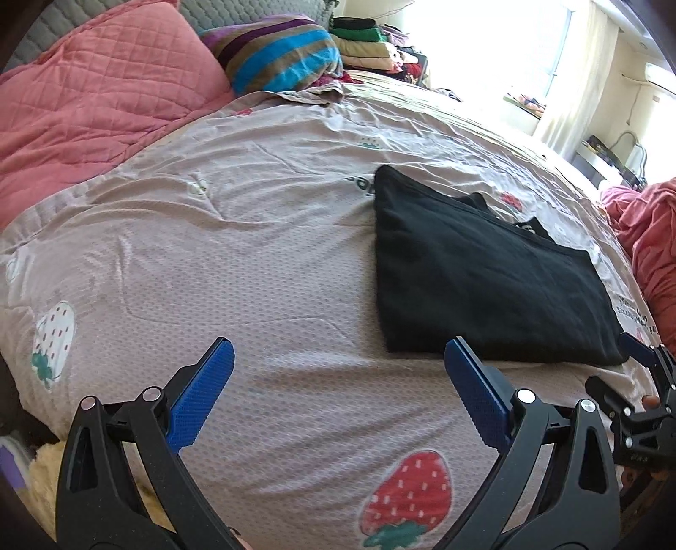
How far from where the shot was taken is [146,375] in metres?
0.126

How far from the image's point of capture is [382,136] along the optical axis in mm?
442

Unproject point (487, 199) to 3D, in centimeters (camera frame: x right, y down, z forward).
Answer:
(26.5, -12.4, 39.3)

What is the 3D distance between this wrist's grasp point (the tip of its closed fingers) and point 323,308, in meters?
0.058

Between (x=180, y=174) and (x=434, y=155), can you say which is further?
(x=434, y=155)

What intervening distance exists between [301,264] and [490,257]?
0.190 meters

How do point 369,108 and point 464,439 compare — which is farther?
point 369,108

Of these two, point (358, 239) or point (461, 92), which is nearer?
point (358, 239)

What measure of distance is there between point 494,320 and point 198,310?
8.88 inches

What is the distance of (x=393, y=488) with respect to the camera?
0.110 m

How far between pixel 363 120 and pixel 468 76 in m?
2.520

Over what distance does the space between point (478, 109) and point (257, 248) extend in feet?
9.544

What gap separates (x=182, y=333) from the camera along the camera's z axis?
151 mm

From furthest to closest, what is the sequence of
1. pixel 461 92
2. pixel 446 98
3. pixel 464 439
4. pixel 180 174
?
1. pixel 461 92
2. pixel 446 98
3. pixel 180 174
4. pixel 464 439

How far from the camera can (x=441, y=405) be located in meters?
0.150

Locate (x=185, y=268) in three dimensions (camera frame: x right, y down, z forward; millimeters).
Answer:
(-124, -1, 188)

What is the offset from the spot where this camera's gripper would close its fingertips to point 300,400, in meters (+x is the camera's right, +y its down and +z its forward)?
(-0.022, 0.043, 0.010)

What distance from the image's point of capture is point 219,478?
102mm

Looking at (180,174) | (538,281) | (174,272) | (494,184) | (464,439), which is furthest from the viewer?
(494,184)

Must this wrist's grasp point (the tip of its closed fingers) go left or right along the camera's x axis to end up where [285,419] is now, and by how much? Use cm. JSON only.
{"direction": "left", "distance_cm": 3.0}

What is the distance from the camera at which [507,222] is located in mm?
349

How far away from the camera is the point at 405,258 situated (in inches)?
8.31

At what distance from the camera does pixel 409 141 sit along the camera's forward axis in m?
0.468

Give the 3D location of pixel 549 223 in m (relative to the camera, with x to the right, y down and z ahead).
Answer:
(0.448, -0.099, 0.408)

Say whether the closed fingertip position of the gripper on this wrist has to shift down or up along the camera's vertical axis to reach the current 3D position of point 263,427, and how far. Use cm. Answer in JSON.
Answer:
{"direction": "down", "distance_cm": 5.5}

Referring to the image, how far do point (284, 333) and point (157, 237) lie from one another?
0.521 ft

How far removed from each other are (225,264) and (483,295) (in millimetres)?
213
